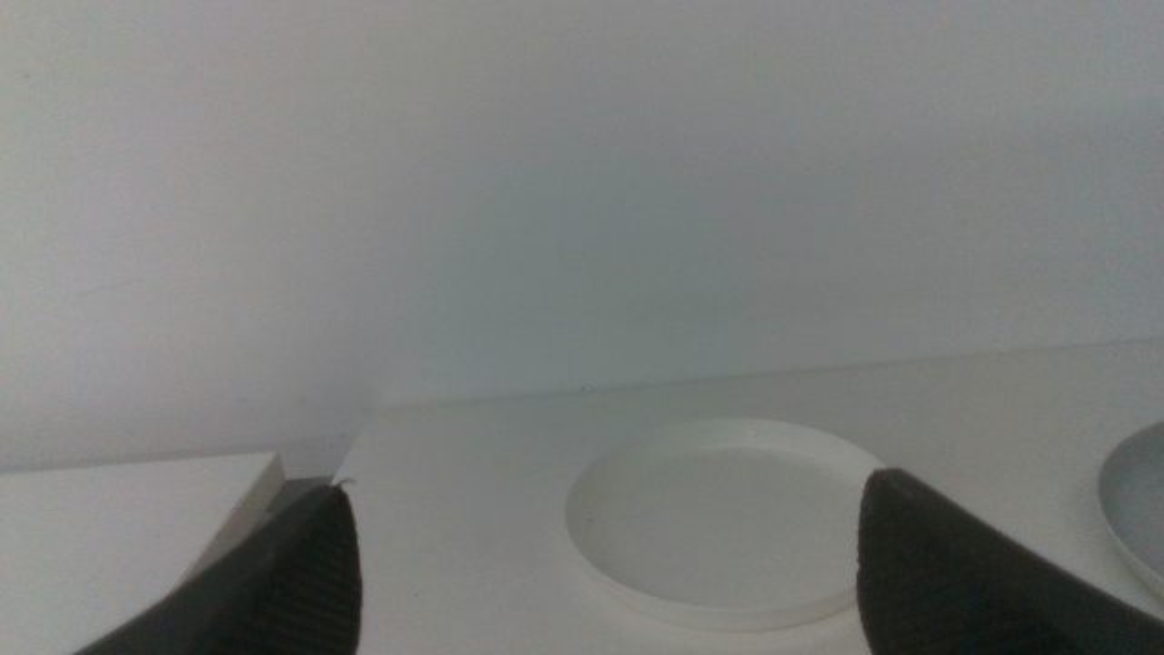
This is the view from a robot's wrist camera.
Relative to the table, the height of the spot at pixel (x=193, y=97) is 255mm.
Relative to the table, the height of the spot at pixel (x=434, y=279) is 107mm.
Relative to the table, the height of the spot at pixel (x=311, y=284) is 113mm.
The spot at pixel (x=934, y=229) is 107mm above the table.
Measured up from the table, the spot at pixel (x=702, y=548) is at 0mm.
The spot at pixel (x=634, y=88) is 232mm above the table.
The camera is 273mm above the table.
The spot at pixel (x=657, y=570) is 0mm above the table.
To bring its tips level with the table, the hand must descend 203mm.
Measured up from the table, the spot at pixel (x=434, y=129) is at 218mm.
